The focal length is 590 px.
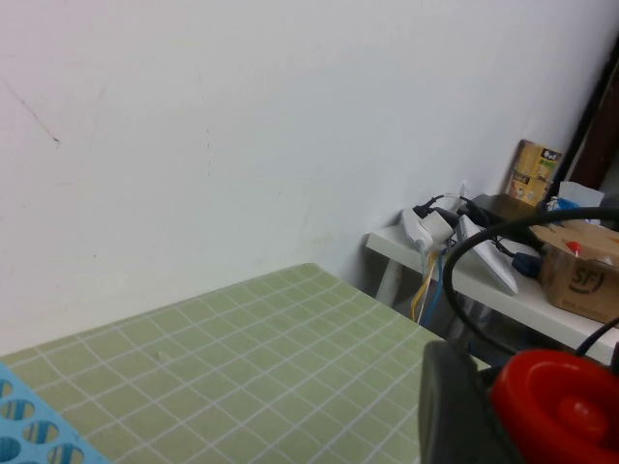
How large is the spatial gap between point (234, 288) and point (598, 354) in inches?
23.79

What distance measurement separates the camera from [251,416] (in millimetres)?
619

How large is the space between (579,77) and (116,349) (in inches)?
68.82

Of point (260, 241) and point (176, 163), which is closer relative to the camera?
point (176, 163)

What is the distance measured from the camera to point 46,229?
57.9 centimetres

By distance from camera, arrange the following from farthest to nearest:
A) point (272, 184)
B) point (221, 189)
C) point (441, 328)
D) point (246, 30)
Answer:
1. point (441, 328)
2. point (272, 184)
3. point (221, 189)
4. point (246, 30)

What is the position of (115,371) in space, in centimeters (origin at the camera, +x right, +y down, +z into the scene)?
(-20.6, 14.1, 62.4)

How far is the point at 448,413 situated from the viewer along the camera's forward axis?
0.283 ft

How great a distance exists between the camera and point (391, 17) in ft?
2.935

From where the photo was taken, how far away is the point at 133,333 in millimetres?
696

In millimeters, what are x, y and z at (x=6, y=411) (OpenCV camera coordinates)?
(-240, 137, 467)

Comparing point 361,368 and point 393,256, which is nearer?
point 361,368

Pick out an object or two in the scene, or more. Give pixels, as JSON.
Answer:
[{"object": "close red cap", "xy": [567, 406]}]

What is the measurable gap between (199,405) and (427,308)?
585mm

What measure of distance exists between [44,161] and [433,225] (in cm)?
77.4

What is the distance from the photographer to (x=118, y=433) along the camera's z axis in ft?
1.783

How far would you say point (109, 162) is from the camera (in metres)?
0.603

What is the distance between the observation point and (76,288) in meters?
0.641
